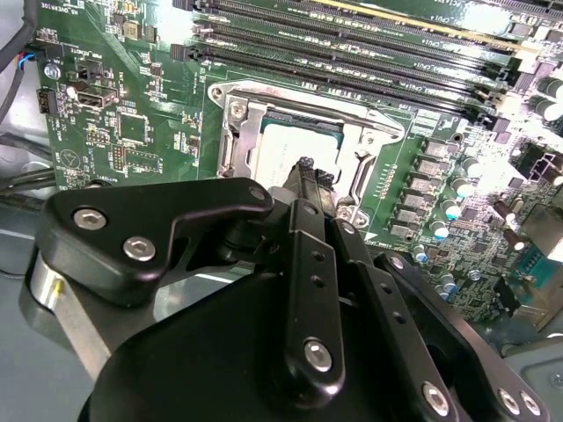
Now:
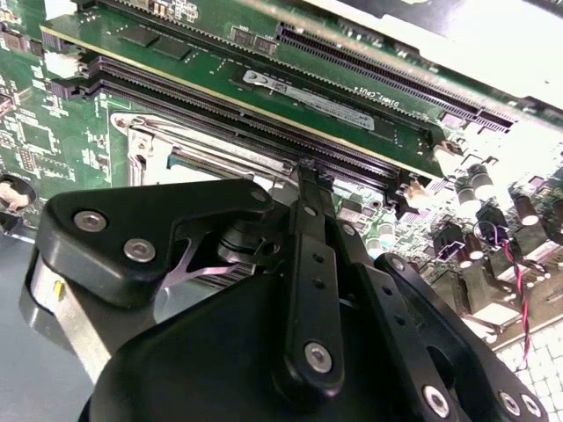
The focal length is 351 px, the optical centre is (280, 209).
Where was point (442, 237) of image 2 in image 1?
[526, 161]
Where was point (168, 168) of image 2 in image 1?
[261, 131]
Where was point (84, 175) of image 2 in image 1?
[172, 163]
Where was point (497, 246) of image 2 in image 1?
out of view
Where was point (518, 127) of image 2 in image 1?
out of view
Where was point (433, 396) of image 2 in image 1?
on the gripper
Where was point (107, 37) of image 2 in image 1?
out of view
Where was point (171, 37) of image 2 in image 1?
out of view
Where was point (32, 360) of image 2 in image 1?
hidden
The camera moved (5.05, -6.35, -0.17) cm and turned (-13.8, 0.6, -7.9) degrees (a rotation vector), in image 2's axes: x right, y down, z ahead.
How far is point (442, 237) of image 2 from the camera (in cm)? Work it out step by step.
Same point in image 1: (526, 161)
Lens distortion: small
Corrected for the turn = (526, 161) rotated by (13.8, -0.6, 7.9) degrees = (544, 108)
Parallax in y = 108 - 237 = -129 px
Pixels from centre = 108 - 209 = -101 px
Depth = (focal length * move down - pixels from centre * move ahead) / parallax = (351 * (-6.35) - (-101) * (-0.17)) / (-129) = (-2228.85 - 17.17) / (-129) = -2246.02 / (-129) = 17.4 cm
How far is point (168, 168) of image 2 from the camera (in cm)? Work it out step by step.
Same point in image 1: (261, 131)
Lens distortion: small
Corrected for the turn = (261, 131) rotated by (13.8, -0.6, 7.9) degrees = (274, 33)
Parallax in y = 33 - 168 = -135 px
Pixels from centre = 33 - 209 = -176 px
Depth = (focal length * move down - pixels from centre * move ahead) / parallax = (351 * (-6.35) - (-176) * (-0.17)) / (-135) = (-2228.85 - 29.92) / (-135) = -2258.77 / (-135) = 16.7 cm
